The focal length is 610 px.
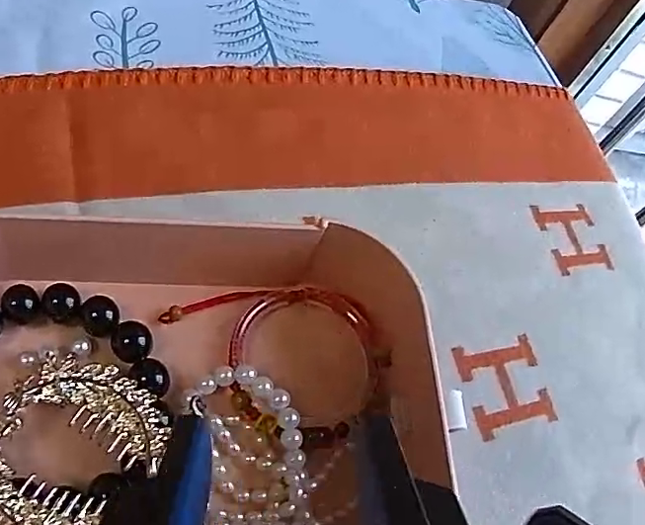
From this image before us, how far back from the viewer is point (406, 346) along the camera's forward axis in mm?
218

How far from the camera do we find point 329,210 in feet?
0.920

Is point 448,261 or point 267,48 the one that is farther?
point 267,48

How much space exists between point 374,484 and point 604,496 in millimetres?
215

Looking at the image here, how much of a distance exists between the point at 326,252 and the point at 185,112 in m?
0.110

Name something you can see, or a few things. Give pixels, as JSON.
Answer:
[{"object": "pearl strands", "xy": [268, 481]}]

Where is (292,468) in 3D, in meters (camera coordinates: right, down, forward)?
(-0.010, 0.072, 0.205)

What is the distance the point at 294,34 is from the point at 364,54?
0.142ft

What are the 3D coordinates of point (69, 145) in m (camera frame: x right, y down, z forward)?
(-0.113, -0.053, 0.253)

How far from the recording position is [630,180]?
1.323 metres

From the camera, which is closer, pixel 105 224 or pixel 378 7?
pixel 105 224

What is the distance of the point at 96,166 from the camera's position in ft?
0.829

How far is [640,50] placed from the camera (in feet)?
2.642

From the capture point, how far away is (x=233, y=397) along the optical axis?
0.706 feet

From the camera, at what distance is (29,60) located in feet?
0.890

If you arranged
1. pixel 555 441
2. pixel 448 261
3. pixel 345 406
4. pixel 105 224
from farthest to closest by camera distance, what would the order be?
pixel 448 261 > pixel 555 441 > pixel 345 406 > pixel 105 224

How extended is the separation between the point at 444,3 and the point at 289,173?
220mm

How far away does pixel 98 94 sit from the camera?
0.890 ft
